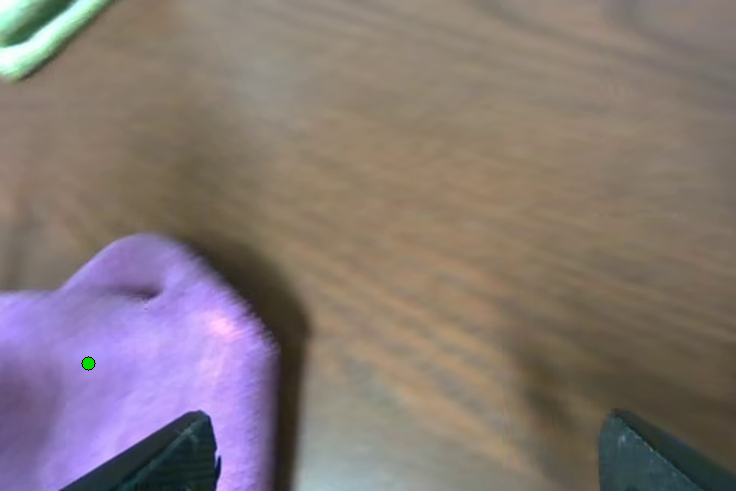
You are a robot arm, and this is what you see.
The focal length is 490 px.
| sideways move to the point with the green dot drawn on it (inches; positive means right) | -6 |
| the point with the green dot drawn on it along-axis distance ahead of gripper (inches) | 5 |
